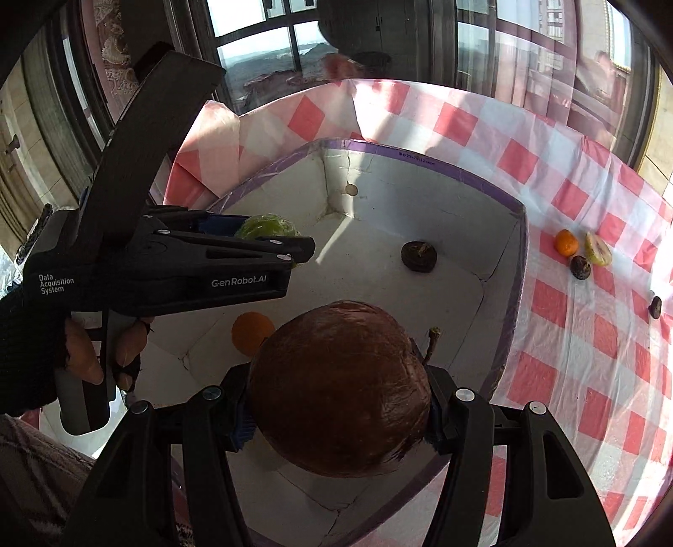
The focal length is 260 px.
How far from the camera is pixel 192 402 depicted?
0.069m

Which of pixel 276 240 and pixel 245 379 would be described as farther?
pixel 276 240

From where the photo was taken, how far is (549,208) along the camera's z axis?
1.001 feet

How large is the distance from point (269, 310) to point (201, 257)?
19.9 centimetres

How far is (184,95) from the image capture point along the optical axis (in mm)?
64

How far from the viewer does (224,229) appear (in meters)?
0.187

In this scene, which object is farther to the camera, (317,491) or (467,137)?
(467,137)

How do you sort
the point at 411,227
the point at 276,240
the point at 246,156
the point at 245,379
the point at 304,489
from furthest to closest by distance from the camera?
1. the point at 411,227
2. the point at 246,156
3. the point at 304,489
4. the point at 276,240
5. the point at 245,379

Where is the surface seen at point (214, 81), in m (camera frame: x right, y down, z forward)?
(-0.048, -0.077, 0.070)

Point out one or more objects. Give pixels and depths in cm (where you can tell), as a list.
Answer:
- halved pear [597,249]
- big brown apple [339,387]: 6.6 cm
- green fruit [265,225]: 18.1 cm
- red-checked cloth [589,337]

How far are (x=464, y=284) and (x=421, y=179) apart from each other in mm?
127

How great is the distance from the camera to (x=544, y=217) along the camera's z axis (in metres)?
0.315

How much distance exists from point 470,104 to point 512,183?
139 millimetres

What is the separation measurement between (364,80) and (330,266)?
12.02 inches

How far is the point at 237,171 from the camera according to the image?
24.2 cm

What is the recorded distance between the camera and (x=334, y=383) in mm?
67

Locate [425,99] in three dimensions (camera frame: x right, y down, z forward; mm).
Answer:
(131, -271, 306)

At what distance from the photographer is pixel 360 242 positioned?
0.329 meters
